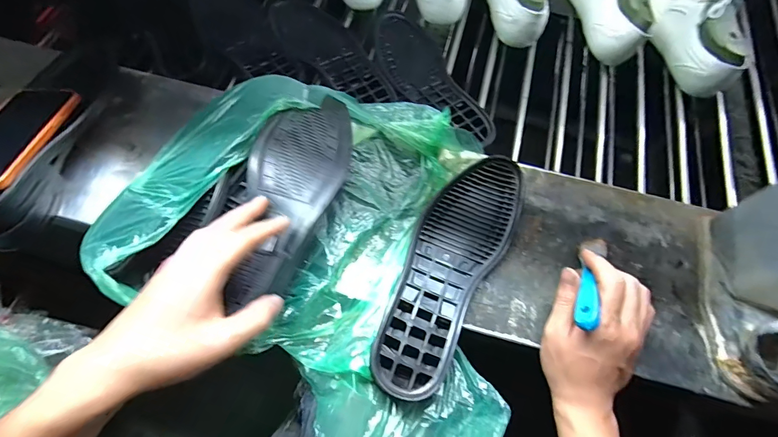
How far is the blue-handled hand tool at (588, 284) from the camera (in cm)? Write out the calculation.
Edges: (595, 238), (585, 331)
Actual size across the line of sight ≈ 9.3 cm
Size in pixels = sqrt((595 - 585)^2 + (331 - 238)^2) = 94 px
Focal length ≈ 390 px
Depth = focal length * actual size / size in pixels = 390 * 9.3 / 94 = 38.6 cm
